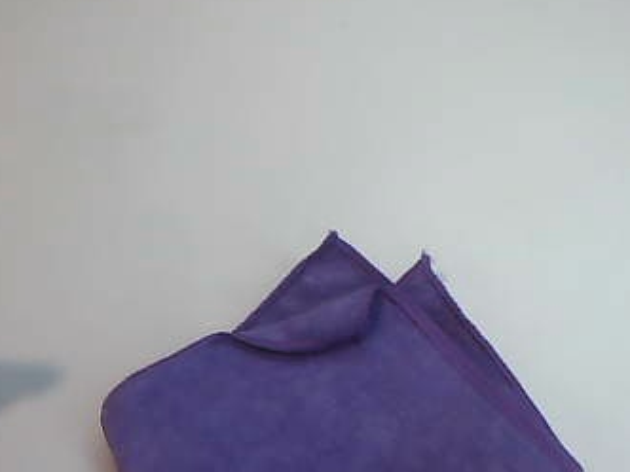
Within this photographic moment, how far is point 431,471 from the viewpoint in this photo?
36.4cm

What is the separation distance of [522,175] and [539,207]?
0.077ft

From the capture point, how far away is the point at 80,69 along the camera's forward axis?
58.8 cm

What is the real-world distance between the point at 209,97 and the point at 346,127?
96mm

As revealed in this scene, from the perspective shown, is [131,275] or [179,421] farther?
[131,275]

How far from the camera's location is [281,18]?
1.875ft

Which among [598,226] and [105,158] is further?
[105,158]

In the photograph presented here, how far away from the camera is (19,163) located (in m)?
0.551

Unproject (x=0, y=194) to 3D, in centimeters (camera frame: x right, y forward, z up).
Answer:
(-18.4, 54.1, 2.6)

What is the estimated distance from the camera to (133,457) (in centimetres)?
39.1

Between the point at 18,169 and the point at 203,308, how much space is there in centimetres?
17.0

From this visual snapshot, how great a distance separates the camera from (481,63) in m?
0.506

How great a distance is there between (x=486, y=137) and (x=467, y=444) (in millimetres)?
185

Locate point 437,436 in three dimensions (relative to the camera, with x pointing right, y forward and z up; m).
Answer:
(0.053, 0.372, -0.086)

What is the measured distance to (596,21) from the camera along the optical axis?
19.77 inches

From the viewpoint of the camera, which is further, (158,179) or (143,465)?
(158,179)

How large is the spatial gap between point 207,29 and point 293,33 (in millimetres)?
61

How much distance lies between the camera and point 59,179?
0.536 metres

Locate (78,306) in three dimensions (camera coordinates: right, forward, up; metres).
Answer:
(-0.123, 0.481, -0.036)

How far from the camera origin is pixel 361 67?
1.737 ft

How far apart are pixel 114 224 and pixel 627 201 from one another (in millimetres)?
283
